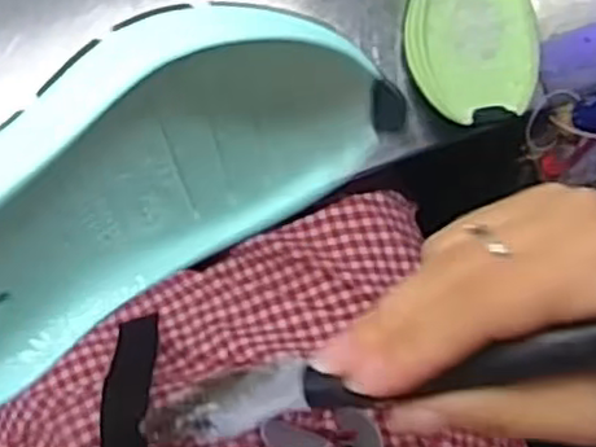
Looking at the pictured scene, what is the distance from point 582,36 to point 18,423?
49.6cm

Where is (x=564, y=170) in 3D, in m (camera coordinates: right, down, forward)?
(0.208, -0.042, 0.682)

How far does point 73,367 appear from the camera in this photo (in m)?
0.607

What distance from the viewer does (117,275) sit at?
262mm

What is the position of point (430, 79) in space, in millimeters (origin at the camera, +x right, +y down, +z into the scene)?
(91, -100, 590)

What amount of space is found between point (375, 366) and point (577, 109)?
42.4cm

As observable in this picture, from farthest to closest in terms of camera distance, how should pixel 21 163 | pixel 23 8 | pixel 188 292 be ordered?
pixel 188 292 > pixel 23 8 > pixel 21 163

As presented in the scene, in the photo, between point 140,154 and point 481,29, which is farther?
point 481,29

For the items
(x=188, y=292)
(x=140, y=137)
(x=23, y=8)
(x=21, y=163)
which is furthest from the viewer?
(x=188, y=292)

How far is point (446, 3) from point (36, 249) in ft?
1.439

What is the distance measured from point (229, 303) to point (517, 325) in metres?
0.415

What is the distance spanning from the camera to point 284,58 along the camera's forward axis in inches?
10.05

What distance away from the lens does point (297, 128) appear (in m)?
0.276

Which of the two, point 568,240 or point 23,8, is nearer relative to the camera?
point 568,240

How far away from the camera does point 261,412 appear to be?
0.850 feet

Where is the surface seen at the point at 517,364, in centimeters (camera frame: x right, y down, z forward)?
(5.8, 3.7, 23.1)

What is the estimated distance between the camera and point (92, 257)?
0.829ft

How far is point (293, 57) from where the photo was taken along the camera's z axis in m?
0.256

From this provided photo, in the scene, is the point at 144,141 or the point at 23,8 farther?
the point at 23,8

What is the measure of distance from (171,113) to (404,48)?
0.392 metres

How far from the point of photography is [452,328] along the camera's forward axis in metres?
0.230

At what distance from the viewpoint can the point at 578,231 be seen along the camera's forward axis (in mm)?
228

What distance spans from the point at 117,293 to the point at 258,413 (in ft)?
0.189
